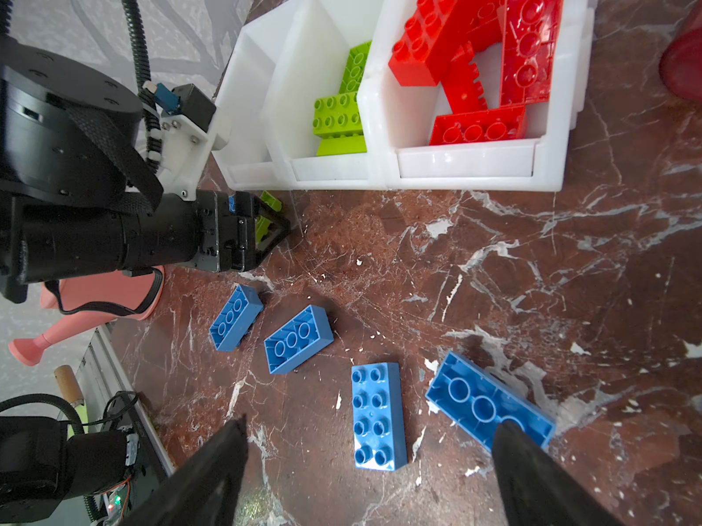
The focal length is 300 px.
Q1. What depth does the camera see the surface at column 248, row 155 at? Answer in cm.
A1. 40 cm

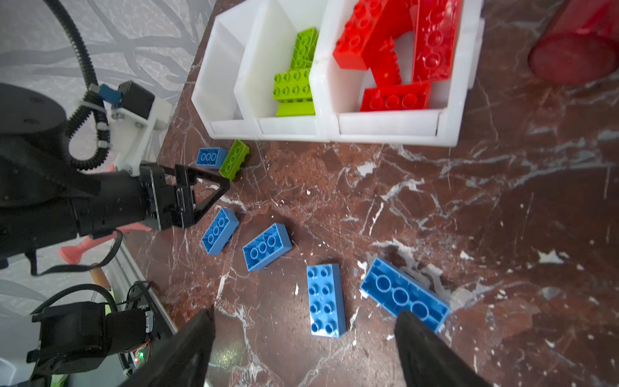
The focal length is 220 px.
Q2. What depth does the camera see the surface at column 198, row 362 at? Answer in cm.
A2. 8 cm

